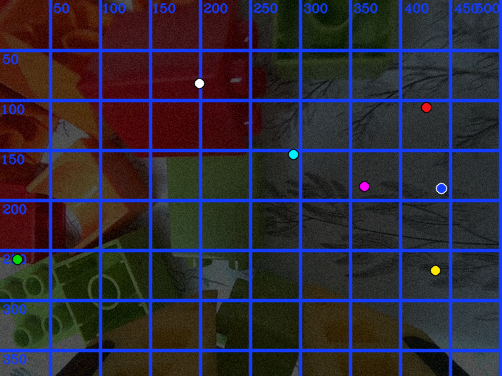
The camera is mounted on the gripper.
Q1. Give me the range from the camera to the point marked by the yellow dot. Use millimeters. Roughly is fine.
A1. Looking through the camera, the point marked by the yellow dot is about 103 mm away.

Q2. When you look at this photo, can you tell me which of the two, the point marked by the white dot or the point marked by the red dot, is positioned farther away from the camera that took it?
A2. As for the point marked by the white dot and the point marked by the red dot, the farther away is the point marked by the red dot.

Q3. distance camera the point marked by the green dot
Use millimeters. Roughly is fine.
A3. From the lens, the point marked by the green dot is about 122 mm away.

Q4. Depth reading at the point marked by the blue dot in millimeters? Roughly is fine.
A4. From the look of it, the point marked by the blue dot is 100 mm from the camera.

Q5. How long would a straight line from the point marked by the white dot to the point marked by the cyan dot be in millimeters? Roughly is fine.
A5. The Euclidean distance from the point marked by the white dot to the point marked by the cyan dot measures 48 mm.

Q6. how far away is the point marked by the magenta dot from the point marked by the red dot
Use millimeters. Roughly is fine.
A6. Taking depth into account, the point marked by the red dot and the point marked by the magenta dot are 32 mm apart.

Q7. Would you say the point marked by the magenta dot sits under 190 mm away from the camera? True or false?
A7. True.

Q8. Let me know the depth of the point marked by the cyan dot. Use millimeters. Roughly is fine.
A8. The estimated depth of the point marked by the cyan dot from the camera is 110 mm.

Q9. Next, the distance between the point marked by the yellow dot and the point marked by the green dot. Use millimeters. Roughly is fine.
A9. The vector from the point marked by the yellow dot to the point marked by the green dot has a length of 159 mm.

